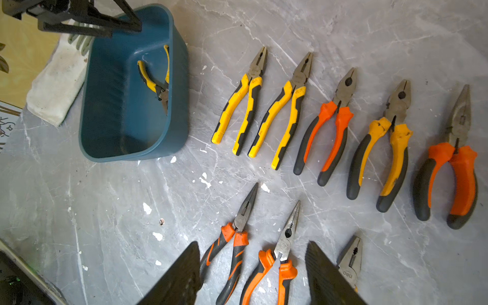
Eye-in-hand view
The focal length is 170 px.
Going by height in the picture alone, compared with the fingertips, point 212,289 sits lower.
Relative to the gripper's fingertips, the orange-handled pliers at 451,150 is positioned 23.9cm to the right, 0.0cm up and 12.2cm forward.
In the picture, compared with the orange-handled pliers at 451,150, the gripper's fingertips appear lower.
